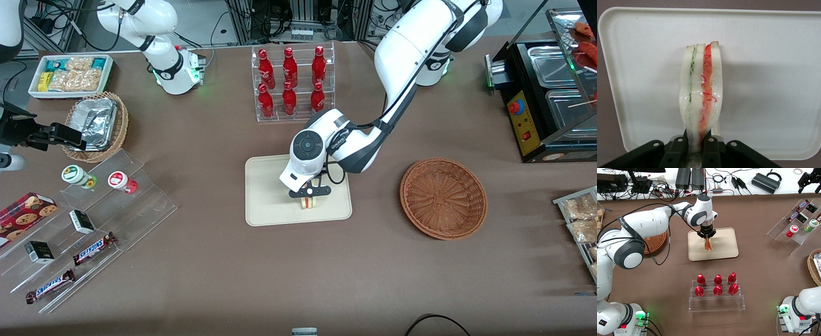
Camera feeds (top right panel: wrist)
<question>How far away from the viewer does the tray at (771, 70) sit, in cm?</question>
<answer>22.3 cm.</answer>
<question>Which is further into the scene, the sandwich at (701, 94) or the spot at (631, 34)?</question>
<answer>The spot at (631, 34).</answer>
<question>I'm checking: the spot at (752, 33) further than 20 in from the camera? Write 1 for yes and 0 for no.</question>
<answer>0</answer>
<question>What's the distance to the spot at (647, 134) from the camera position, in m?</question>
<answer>0.259 m.</answer>
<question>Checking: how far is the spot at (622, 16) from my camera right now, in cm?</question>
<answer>19.5 cm.</answer>
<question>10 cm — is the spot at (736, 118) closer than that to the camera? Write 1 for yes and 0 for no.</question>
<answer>0</answer>
